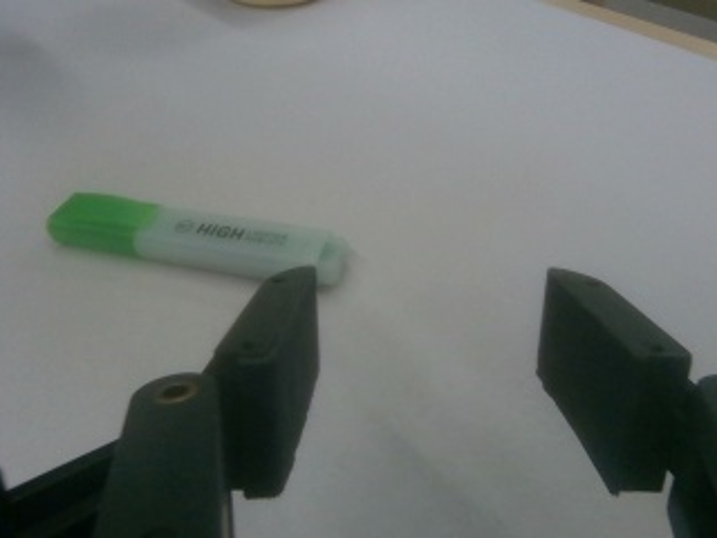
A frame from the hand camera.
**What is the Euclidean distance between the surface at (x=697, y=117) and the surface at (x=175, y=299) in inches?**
12.0

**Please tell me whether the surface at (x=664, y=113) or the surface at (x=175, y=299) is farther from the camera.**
surface at (x=664, y=113)

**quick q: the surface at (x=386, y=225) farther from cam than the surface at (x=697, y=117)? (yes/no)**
No

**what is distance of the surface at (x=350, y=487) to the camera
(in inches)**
5.6

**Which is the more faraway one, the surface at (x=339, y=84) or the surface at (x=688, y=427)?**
surface at (x=339, y=84)

